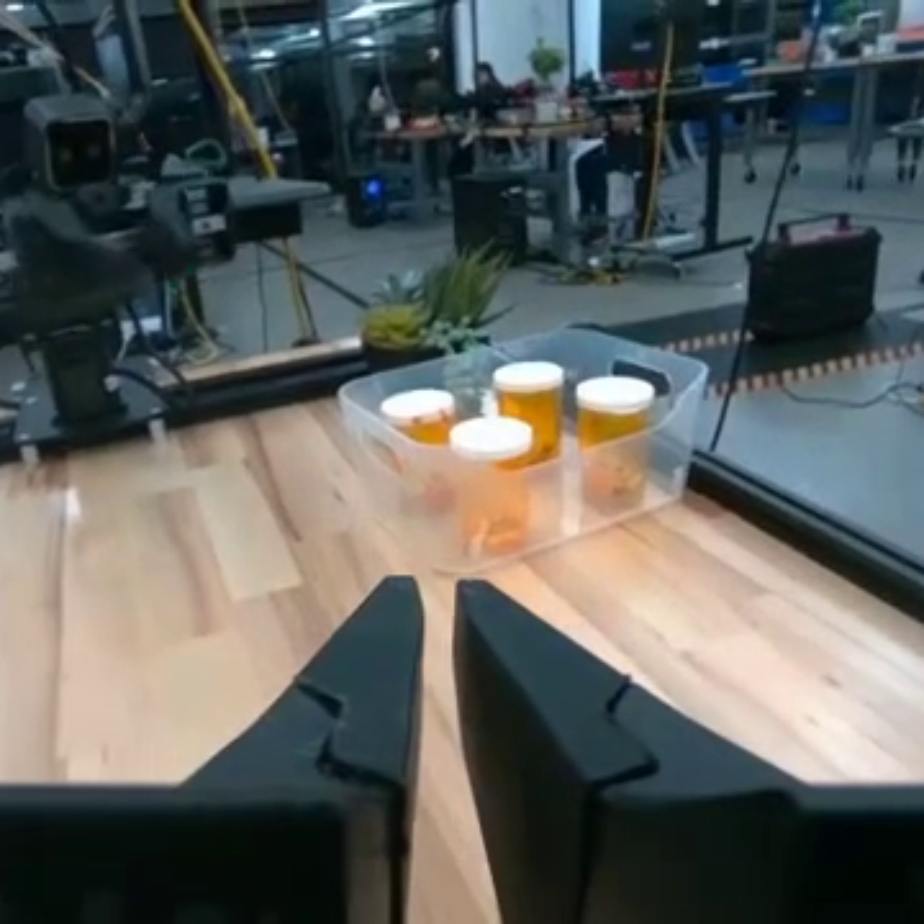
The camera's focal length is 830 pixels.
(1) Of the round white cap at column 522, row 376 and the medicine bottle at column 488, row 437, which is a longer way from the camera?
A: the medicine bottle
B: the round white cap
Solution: B
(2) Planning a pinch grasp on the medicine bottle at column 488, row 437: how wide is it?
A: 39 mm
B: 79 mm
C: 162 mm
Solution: A
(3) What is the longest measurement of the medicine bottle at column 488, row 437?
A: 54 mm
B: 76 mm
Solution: B
